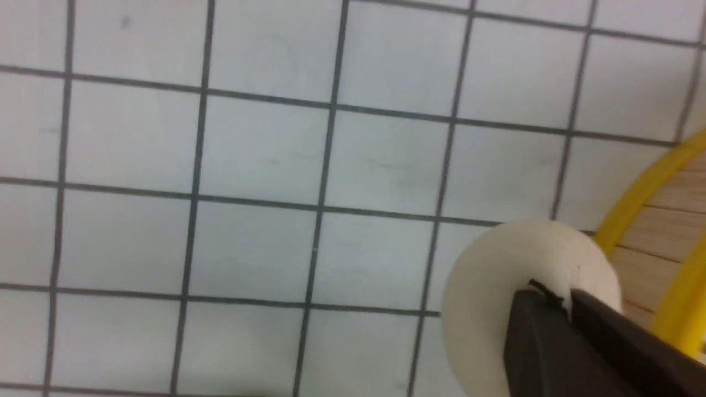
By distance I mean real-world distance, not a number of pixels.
Q: What's the straight distance from point (644,108) over to point (294,118)? Reply in plain English.
A: 144 millimeters
Q: Depth to point (315,277), please. Reply in plain English.
A: Estimated at 202 millimeters.
Q: please estimate depth for point (491,44)
Reply in plain English.
A: It's 197 millimeters away.
Q: How far off is point (294,118) from whoever took this picture? Reply in plain English.
A: Estimated at 194 millimeters.
Q: how far away is point (590,31) from the camera in this shot
Reply in plain English.
A: It's 200 millimeters away.
Q: Quick one: depth of point (71,125)? Reply in plain English.
A: I'd say 186 millimeters.
